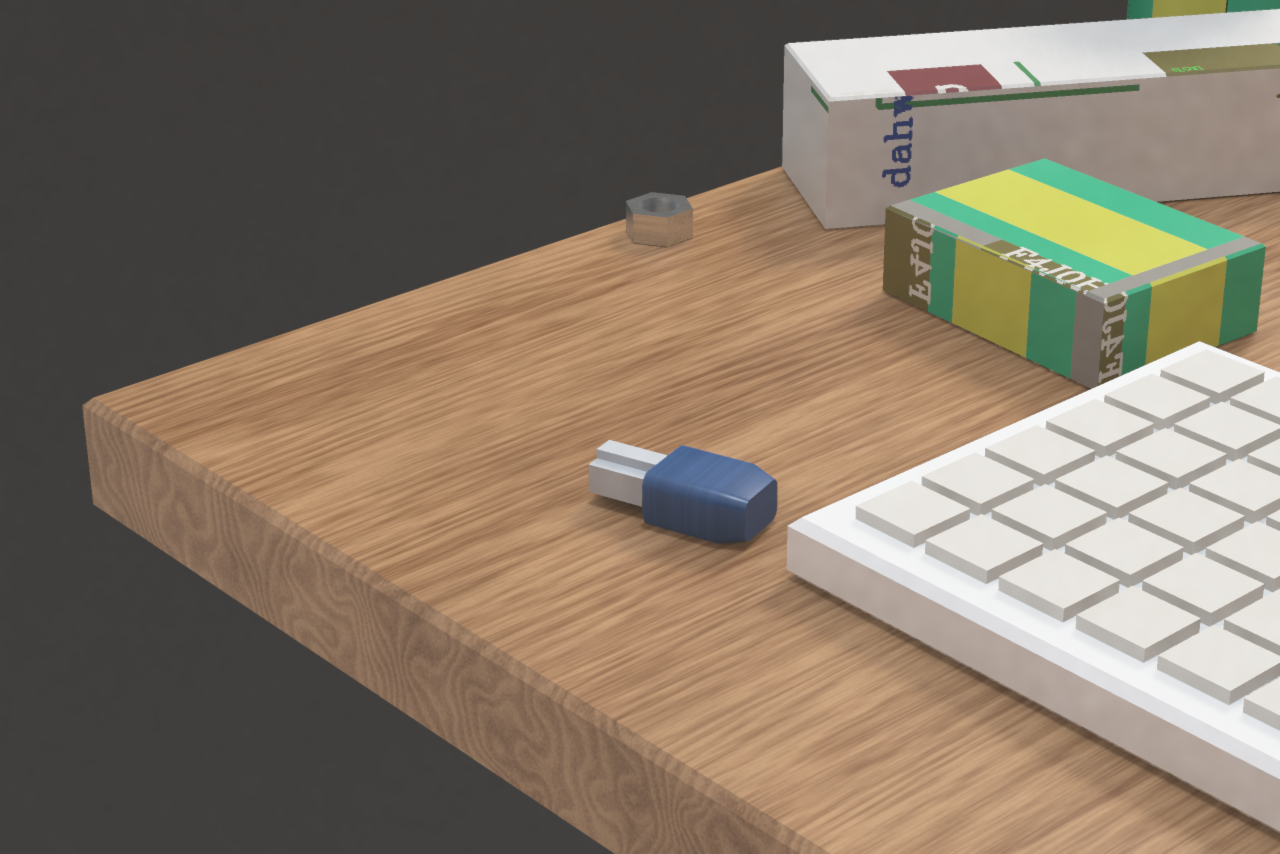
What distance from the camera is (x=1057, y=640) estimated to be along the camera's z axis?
48.1 cm

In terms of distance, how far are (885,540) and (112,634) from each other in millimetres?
612

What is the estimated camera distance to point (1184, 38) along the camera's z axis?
721mm

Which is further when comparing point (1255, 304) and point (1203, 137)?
point (1203, 137)

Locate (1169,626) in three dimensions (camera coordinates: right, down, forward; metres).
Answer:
(0.097, 0.036, 0.480)

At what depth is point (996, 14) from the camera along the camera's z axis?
130.8 cm

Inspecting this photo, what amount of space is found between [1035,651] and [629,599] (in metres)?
0.09

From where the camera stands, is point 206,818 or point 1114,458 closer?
point 1114,458

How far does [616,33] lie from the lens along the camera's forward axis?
1140 millimetres

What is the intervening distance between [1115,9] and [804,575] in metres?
0.91

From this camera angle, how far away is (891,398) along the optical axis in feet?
1.98

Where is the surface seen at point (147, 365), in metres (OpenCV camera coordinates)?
(-0.193, -0.024, 1.032)

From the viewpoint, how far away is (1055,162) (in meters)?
0.70

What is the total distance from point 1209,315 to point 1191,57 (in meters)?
0.11

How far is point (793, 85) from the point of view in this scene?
0.71 metres

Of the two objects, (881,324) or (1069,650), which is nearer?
(1069,650)

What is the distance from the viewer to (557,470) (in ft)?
1.88
